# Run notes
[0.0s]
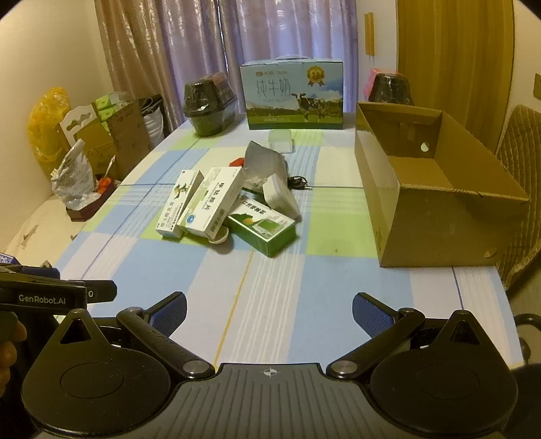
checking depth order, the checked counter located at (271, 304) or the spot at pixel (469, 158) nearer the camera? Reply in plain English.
The closer one is the checked counter located at (271, 304).
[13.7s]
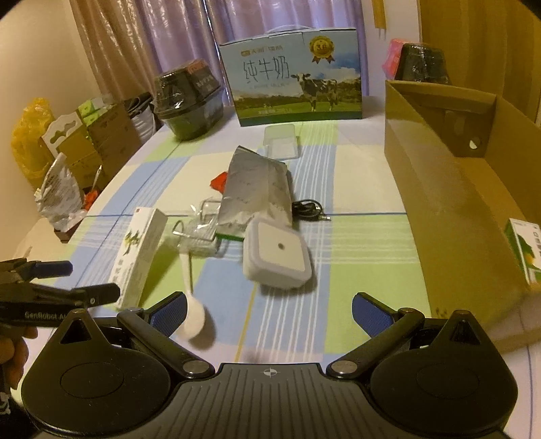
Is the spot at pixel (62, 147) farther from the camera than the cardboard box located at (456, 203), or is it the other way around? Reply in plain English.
The farther one is the spot at pixel (62, 147).
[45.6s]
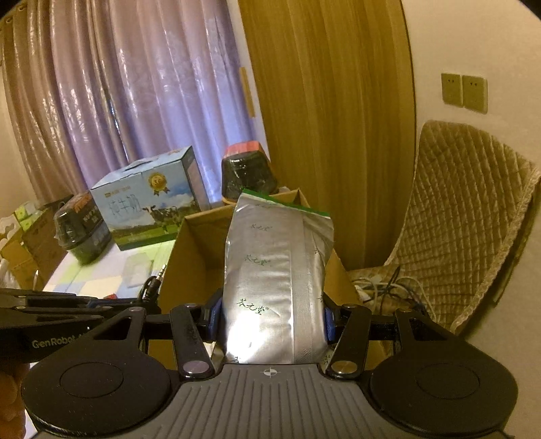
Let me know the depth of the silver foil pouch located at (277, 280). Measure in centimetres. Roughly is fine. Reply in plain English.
12 cm, roughly.
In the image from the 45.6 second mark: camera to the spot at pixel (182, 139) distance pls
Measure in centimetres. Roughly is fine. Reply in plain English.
It's roughly 138 cm from the lens.
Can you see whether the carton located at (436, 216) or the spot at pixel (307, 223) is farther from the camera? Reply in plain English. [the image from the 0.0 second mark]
I think the spot at pixel (307, 223).
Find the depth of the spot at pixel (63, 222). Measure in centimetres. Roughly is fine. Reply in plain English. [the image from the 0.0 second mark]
Depth: 101 cm.
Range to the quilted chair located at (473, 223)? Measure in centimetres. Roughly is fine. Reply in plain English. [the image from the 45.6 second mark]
The quilted chair located at (473, 223) sits about 45 cm away.
